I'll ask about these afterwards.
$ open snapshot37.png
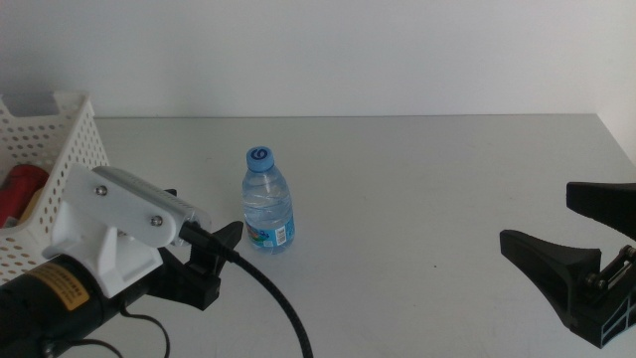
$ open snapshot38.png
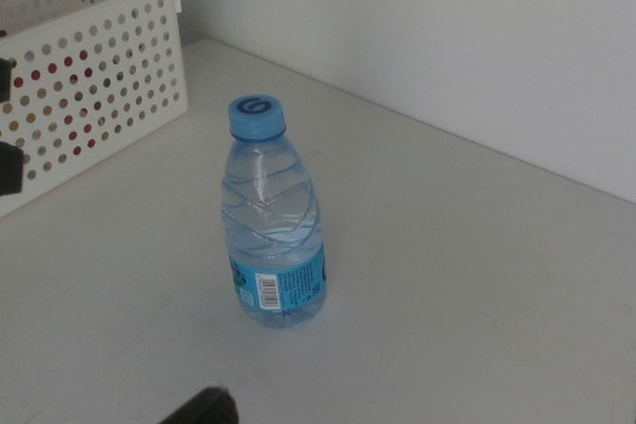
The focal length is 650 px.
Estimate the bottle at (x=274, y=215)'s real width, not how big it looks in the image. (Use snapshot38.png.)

Approximately 6.3 centimetres.

